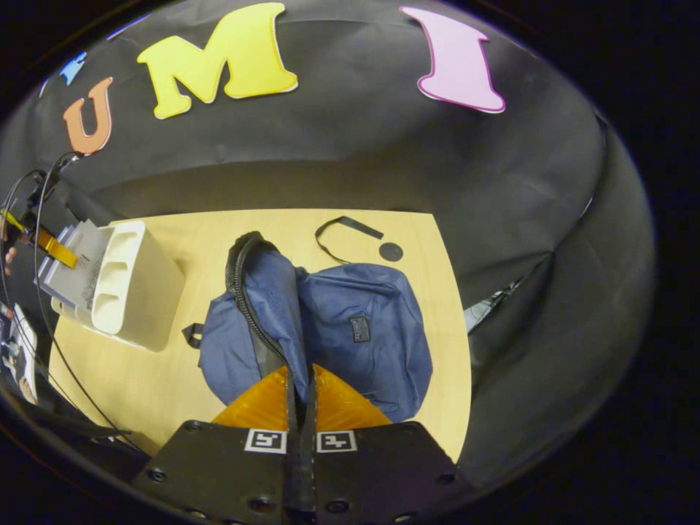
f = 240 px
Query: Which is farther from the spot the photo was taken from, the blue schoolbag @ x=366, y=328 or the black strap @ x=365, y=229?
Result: the black strap
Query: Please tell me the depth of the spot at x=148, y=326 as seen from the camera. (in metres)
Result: ~0.291 metres
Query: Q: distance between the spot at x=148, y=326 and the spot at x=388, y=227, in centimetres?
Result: ~58.1 centimetres
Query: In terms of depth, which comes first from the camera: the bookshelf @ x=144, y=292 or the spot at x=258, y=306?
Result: the spot at x=258, y=306
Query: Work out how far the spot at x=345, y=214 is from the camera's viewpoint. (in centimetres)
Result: ~58.5 centimetres
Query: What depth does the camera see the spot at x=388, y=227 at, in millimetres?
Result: ~571 millimetres
